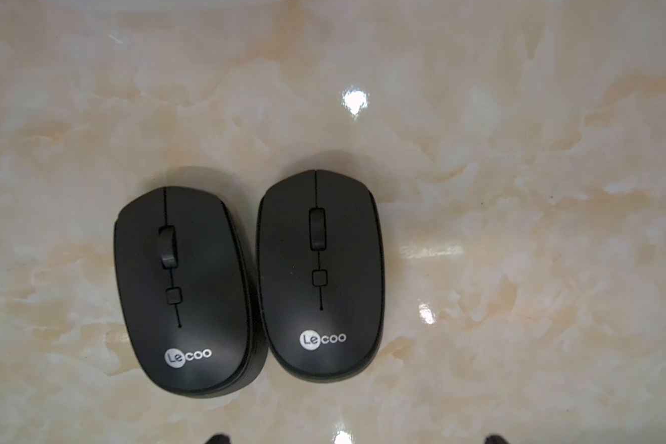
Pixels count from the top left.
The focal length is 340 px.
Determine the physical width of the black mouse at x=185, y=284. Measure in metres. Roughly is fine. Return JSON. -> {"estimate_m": 0.06}
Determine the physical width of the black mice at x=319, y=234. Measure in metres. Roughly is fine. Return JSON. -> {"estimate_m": 0.05}
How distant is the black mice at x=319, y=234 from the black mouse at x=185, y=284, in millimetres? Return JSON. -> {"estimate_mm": 61}
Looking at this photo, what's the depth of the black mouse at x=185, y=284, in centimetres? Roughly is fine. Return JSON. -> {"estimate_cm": 14}
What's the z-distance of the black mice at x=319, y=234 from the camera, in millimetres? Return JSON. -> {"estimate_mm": 144}
